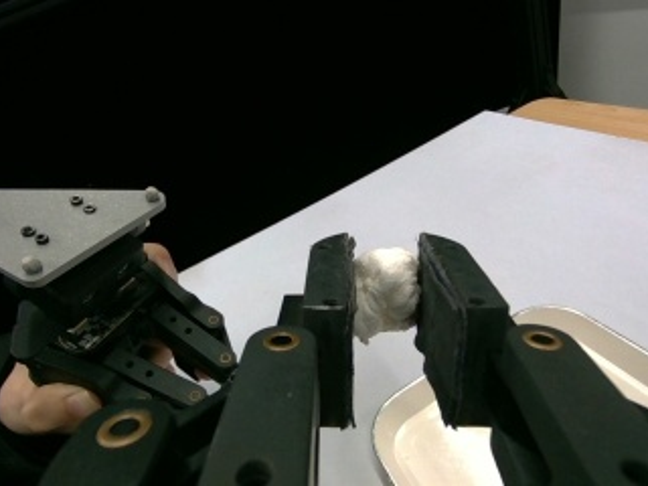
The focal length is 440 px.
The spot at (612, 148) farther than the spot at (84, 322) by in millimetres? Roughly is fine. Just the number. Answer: 215
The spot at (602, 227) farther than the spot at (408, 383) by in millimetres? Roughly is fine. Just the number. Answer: 48
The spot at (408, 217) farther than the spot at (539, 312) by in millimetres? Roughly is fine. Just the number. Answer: 187
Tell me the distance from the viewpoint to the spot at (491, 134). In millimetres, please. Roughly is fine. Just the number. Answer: 553
